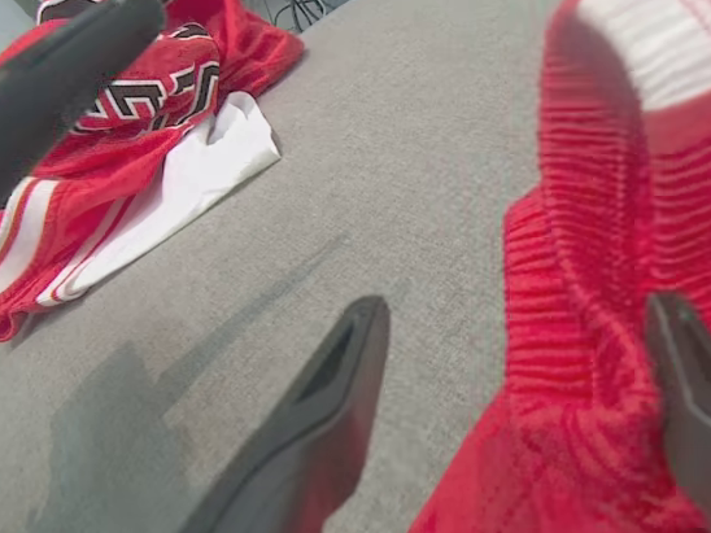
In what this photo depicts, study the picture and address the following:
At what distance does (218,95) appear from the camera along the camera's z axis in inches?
16.26

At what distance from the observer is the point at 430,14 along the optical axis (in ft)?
1.235

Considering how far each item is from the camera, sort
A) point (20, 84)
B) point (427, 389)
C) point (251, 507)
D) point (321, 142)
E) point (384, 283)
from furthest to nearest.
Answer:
point (321, 142), point (384, 283), point (427, 389), point (20, 84), point (251, 507)

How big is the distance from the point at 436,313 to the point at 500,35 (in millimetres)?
175

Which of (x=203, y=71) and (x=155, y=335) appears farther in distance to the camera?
(x=203, y=71)

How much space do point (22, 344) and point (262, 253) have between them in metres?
0.165

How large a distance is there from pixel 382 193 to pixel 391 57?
0.137 metres

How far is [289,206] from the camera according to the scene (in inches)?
11.10

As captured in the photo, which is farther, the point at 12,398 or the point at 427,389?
the point at 12,398

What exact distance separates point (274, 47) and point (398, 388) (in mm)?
314

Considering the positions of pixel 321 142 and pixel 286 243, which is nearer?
pixel 286 243

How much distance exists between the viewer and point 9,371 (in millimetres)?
350

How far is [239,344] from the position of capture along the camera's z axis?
23.2 cm

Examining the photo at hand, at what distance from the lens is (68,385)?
0.967 feet

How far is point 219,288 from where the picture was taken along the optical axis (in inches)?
10.52

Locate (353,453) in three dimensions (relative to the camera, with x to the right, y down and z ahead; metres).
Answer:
(0.000, 0.025, 0.088)

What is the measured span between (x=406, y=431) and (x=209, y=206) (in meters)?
0.204

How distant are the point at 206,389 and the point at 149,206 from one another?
0.164 meters

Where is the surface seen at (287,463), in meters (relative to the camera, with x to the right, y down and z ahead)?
(-0.008, 0.023, 0.078)

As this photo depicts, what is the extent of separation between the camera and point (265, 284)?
0.249m

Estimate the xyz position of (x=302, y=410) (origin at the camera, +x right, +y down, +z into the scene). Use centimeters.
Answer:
(-0.7, 1.9, 8.6)

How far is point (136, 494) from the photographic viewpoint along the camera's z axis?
0.702ft

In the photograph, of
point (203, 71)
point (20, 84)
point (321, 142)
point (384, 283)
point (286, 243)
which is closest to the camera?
point (20, 84)
